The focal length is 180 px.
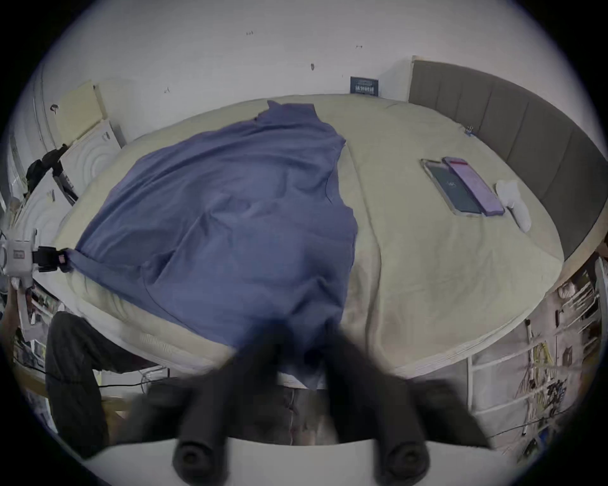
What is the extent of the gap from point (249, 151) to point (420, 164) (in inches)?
12.65

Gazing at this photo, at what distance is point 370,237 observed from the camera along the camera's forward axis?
184 mm

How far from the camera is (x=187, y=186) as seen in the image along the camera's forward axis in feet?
0.820

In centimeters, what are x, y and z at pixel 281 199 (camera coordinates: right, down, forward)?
(-2.7, -5.4, 21.7)

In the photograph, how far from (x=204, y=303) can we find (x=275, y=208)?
129 millimetres

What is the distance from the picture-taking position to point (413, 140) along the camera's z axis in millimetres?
324

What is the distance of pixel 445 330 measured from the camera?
0.121m

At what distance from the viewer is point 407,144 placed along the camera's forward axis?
311 mm

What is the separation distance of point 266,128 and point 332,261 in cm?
34.8

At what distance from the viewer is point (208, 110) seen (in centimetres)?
84.9

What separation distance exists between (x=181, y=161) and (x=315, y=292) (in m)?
0.380

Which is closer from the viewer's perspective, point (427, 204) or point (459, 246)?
point (459, 246)

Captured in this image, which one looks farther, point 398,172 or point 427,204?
point 398,172

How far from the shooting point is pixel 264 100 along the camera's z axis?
30.00 inches

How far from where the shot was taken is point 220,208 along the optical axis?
21.3 centimetres

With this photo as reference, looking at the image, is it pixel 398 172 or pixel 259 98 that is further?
pixel 259 98

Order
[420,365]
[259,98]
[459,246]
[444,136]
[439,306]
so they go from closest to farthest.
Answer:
[420,365] < [439,306] < [459,246] < [444,136] < [259,98]

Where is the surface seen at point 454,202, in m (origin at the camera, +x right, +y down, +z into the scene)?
(0.232, -0.064, 0.209)

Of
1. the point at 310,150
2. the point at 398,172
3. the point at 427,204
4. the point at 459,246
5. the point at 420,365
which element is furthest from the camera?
the point at 310,150

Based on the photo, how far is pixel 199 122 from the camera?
0.583 meters

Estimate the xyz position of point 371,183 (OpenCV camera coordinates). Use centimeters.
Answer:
(9.6, -8.4, 23.5)

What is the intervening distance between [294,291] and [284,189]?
0.460 feet

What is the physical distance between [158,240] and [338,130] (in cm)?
40.4
